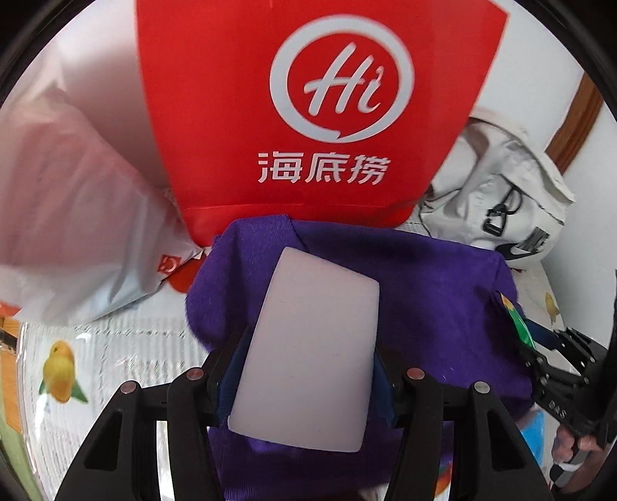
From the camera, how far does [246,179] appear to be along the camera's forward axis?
0.156 metres

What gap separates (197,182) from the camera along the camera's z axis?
0.490ft

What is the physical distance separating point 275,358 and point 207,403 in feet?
0.110

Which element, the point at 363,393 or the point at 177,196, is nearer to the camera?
the point at 363,393

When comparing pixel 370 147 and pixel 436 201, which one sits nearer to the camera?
pixel 370 147

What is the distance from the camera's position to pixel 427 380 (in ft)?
0.228

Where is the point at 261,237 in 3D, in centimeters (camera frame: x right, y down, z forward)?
(-3.4, -2.4, 18.6)

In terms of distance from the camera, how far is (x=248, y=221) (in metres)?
0.185

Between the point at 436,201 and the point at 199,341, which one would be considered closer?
the point at 199,341

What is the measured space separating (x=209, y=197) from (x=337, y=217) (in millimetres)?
111

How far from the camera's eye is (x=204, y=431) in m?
0.052

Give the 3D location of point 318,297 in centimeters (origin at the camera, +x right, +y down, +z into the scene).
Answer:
(0.6, 1.3, 10.4)

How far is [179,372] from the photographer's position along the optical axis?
0.508ft

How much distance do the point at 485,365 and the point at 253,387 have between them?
25.2cm

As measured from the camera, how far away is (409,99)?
0.363ft

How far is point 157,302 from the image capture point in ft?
0.585

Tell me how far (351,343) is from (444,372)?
0.157 meters

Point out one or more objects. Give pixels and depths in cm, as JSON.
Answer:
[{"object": "purple towel", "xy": [431, 293], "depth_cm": 22.2}, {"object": "pale white block", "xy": [308, 351], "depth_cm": 9.3}]
